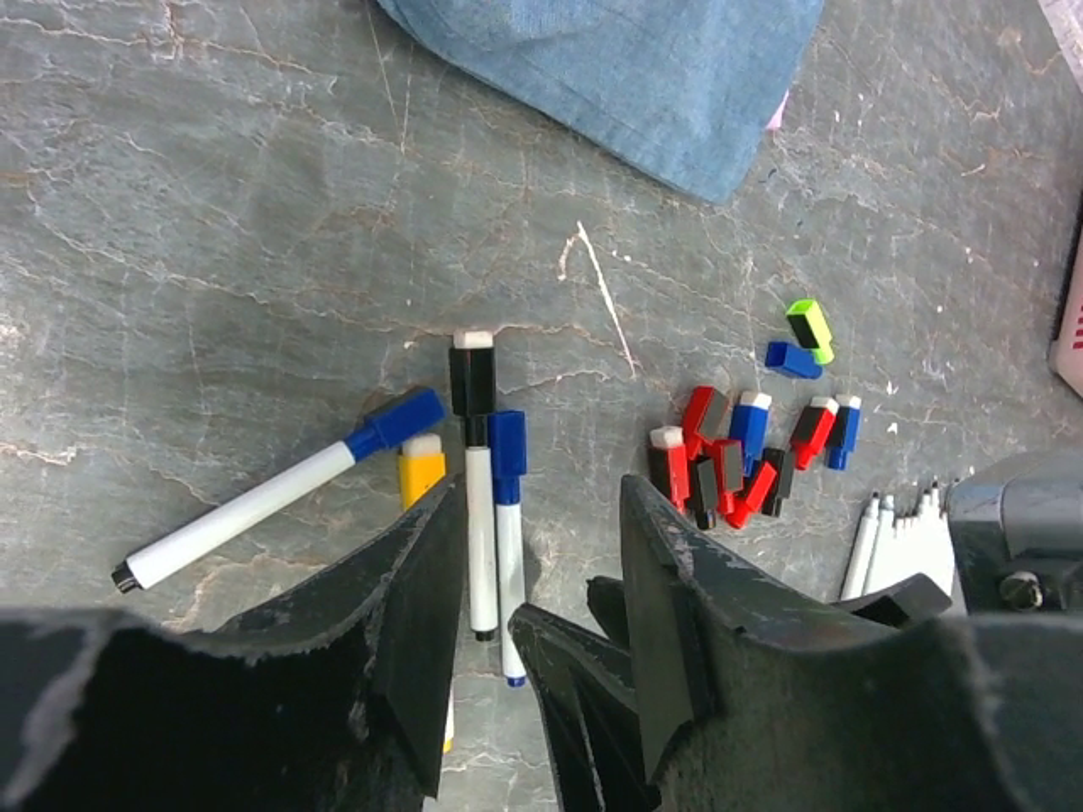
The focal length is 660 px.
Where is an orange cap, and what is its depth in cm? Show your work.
Pixel: (420, 471)
Endpoints: (397, 472), (445, 468)
Apparent size = sqrt((445 - 397)^2 + (472 - 468)^2) = 48 px
Physical size: about 1.6 cm
Distance = focal length * physical size / apparent size = 660 * 1.6 / 48 = 22.0 cm
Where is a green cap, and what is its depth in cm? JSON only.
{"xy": [811, 325], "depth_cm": 32.8}
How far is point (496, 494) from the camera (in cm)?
23.9
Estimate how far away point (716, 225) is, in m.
0.304
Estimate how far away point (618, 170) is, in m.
0.271
